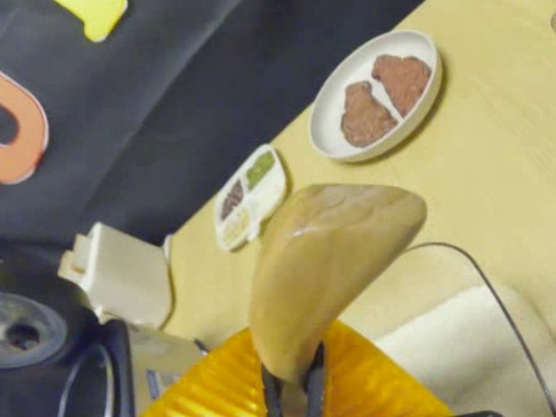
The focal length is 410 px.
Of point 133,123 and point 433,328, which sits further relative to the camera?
point 133,123

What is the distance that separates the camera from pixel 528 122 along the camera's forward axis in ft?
1.013

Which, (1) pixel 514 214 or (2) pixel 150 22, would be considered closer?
(1) pixel 514 214

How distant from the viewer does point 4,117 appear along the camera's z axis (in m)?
0.693

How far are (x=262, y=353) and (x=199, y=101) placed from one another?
697 millimetres

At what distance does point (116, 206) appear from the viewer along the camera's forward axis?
0.863 metres

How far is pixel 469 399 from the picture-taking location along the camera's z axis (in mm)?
228

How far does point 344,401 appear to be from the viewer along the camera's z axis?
0.306ft

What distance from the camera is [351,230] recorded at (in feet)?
0.280

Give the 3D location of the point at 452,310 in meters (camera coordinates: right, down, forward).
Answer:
(0.134, 0.094, 0.281)

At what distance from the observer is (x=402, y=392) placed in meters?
0.095

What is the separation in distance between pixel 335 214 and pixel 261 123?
2.346 feet

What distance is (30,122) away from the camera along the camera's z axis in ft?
2.334

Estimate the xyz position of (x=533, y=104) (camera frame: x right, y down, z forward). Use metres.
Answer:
(0.242, -0.104, 0.309)

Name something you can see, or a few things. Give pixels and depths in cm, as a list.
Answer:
- wooden spoon (324, 257): 8.9 cm

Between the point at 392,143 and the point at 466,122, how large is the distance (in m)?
0.088

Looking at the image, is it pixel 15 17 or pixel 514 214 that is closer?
pixel 514 214

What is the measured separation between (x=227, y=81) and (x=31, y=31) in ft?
1.390
